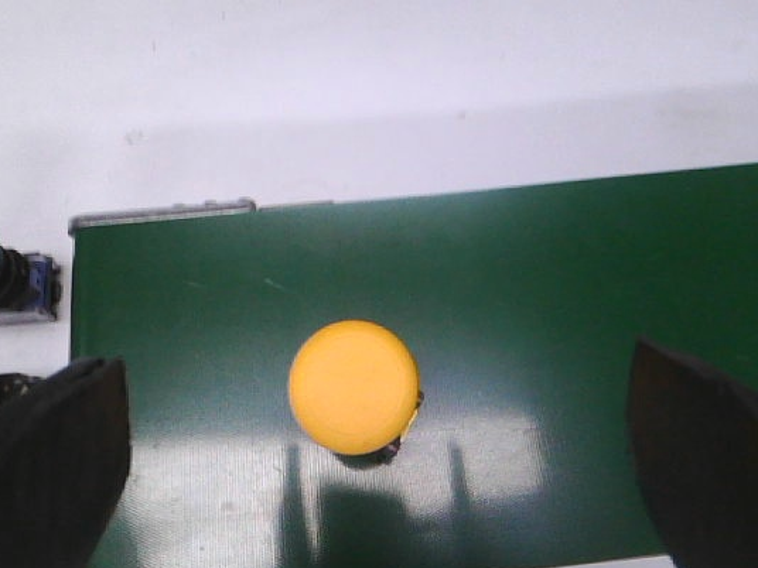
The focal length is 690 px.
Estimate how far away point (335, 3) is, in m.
0.403
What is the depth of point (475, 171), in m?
0.367
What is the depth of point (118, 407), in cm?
9.4
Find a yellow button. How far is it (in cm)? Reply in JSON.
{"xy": [354, 387], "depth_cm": 18.6}
